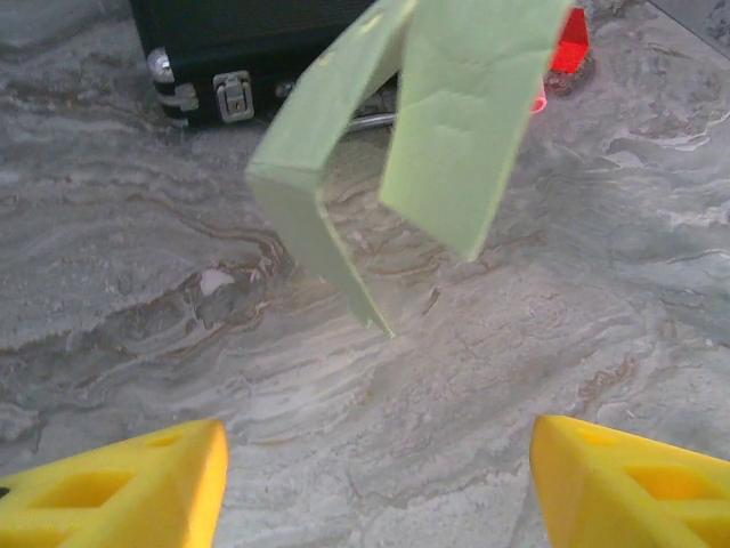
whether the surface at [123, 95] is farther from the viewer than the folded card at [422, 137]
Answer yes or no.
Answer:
yes
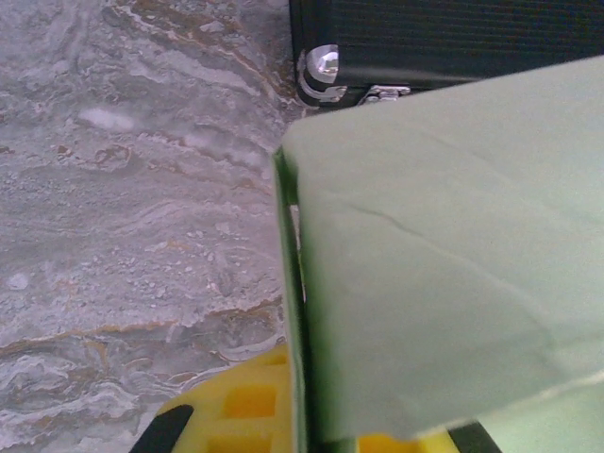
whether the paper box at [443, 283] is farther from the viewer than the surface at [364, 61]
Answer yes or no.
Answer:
no
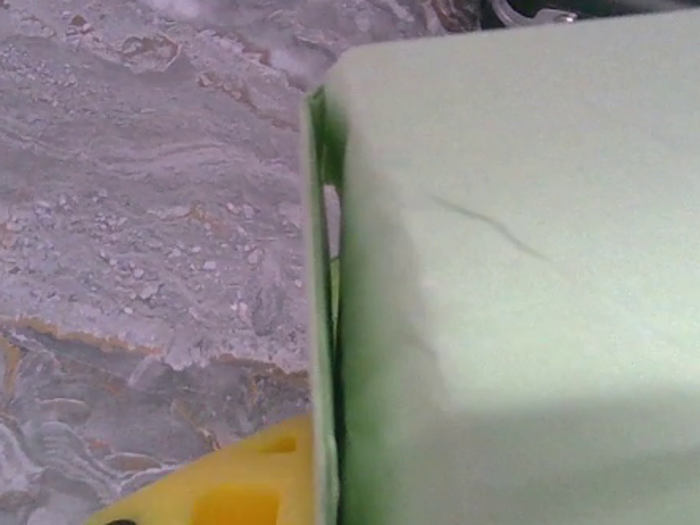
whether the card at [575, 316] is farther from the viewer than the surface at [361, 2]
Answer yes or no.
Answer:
no
